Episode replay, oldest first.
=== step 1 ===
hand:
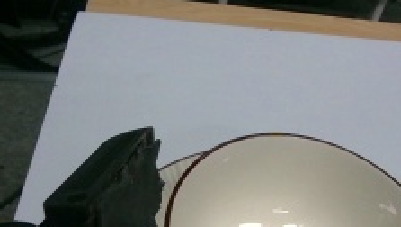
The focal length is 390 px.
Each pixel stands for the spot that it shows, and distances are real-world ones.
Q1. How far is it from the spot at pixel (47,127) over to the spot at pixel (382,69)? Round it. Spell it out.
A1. Thirty-two centimetres

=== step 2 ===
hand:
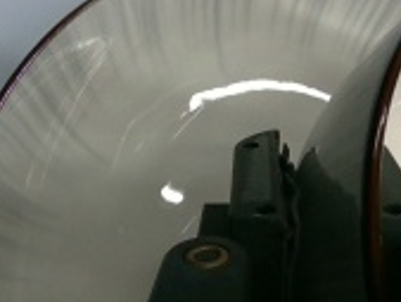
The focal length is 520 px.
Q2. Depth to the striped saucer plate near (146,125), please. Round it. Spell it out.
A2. Fourteen centimetres

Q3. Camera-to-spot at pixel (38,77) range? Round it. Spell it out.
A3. Eleven centimetres

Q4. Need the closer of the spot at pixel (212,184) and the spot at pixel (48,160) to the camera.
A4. The spot at pixel (48,160)

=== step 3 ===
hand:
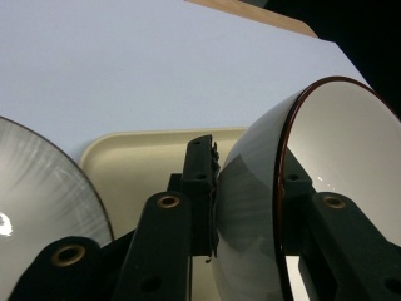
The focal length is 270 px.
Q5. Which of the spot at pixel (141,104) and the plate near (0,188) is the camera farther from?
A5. The spot at pixel (141,104)

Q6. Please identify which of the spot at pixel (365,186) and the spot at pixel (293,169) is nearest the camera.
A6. The spot at pixel (293,169)

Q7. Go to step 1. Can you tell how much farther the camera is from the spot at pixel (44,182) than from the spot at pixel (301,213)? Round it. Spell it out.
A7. Three centimetres

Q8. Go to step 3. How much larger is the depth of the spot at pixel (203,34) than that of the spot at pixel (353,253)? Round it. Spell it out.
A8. Thirty-one centimetres

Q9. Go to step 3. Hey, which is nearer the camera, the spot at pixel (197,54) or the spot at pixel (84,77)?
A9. The spot at pixel (84,77)

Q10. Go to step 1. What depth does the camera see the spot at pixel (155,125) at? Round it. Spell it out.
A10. Twenty-nine centimetres

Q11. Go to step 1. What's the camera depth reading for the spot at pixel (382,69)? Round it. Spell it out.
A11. Forty centimetres

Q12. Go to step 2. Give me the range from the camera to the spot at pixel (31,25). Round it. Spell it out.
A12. Fifteen centimetres

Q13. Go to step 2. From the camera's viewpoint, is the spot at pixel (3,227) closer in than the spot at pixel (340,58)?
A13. Yes

